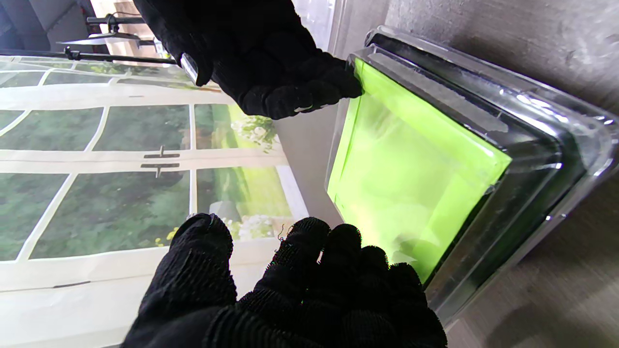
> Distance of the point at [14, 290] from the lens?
roughly 0.299 metres
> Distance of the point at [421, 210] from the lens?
roughly 0.117 metres
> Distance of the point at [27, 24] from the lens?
roughly 2.532 metres
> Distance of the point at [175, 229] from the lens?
roughly 0.410 metres
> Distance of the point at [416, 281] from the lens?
roughly 0.118 metres
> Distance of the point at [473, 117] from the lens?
roughly 0.101 metres
